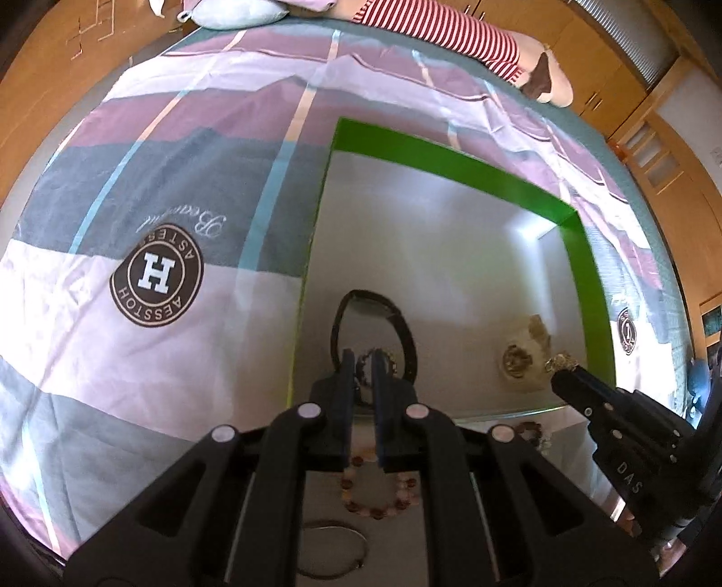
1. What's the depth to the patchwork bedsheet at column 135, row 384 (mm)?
141
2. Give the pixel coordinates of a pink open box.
No pink open box visible
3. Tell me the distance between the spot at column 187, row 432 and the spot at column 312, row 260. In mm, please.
160
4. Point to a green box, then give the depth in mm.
column 451, row 153, 205 millimetres
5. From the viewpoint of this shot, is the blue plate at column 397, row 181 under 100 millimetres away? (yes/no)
Not in this picture
